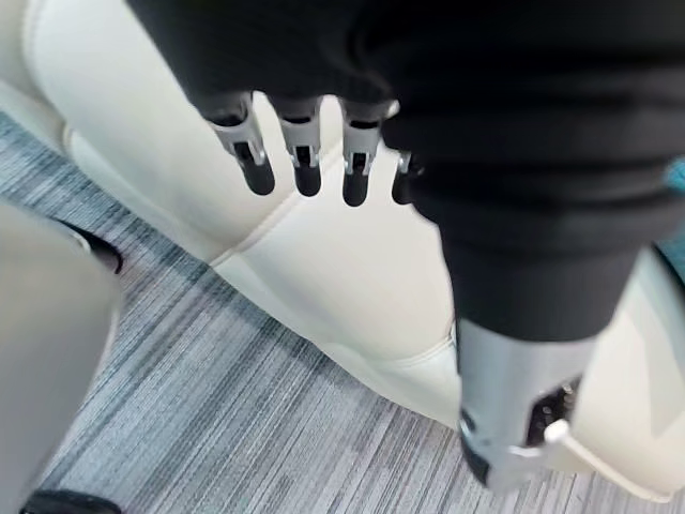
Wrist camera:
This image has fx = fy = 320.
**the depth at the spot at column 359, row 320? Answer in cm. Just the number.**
32.6

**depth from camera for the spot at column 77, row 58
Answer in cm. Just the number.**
22.2

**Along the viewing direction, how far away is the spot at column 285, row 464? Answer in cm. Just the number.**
59.9

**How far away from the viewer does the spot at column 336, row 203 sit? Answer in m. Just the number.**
0.275

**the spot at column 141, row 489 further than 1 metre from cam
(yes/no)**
no

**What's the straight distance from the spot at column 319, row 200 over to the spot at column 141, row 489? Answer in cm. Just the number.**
54.8

